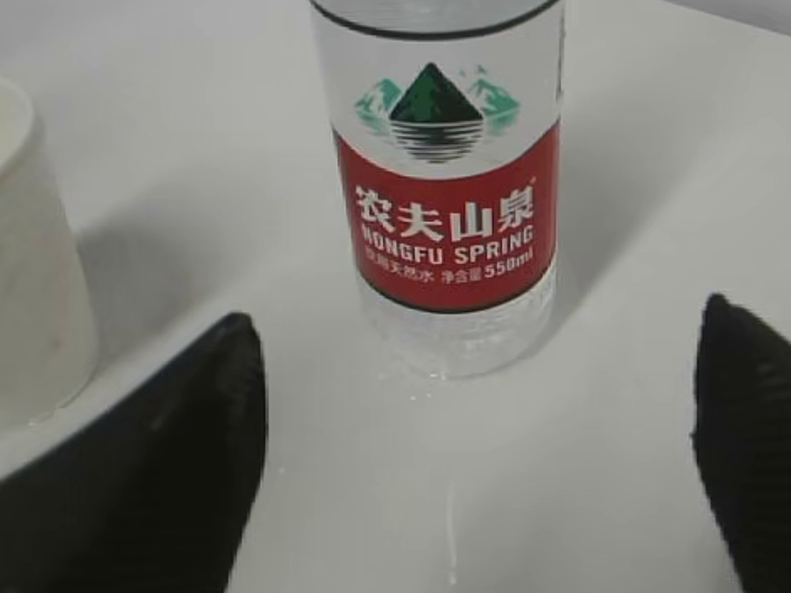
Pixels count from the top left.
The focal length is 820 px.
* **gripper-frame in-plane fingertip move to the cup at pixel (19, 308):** left: 12.4 cm and down: 5.0 cm
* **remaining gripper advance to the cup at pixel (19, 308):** 9.7 cm
